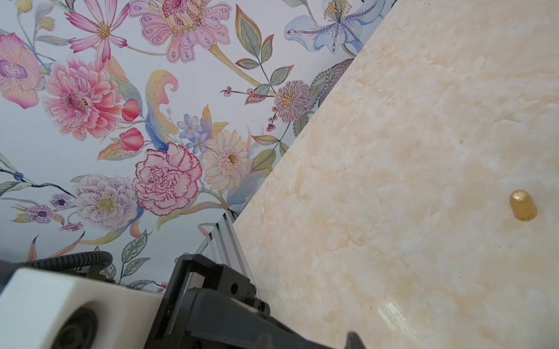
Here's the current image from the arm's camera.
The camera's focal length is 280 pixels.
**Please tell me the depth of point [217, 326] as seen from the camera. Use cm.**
approx. 12.8 centimetres

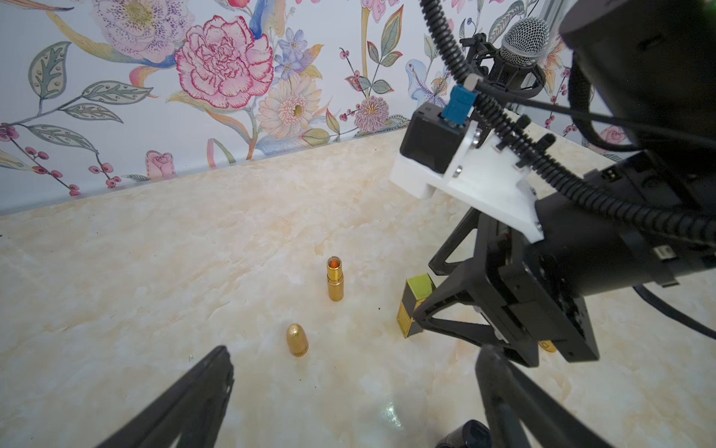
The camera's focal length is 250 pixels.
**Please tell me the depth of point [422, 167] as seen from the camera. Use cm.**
approx. 14.1 centimetres

